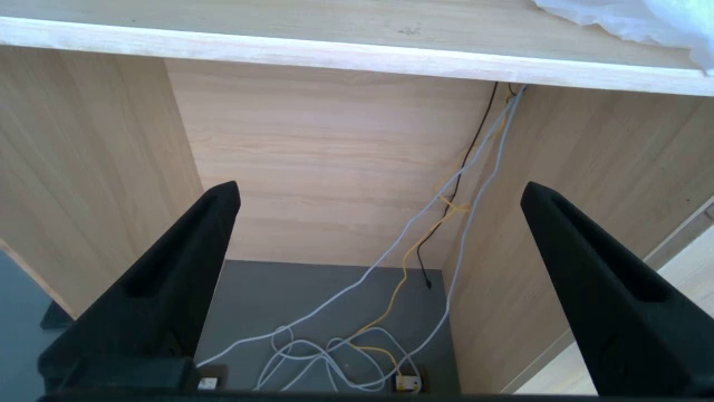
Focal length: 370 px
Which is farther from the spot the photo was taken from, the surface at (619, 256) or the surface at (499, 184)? The surface at (499, 184), by depth.
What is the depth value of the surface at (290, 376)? 102.7 cm from the camera.
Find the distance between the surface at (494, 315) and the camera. Approximately 86.2 cm.
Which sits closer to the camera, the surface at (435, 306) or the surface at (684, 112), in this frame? The surface at (684, 112) sits closer.
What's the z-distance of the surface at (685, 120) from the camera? 42.5 cm or so.
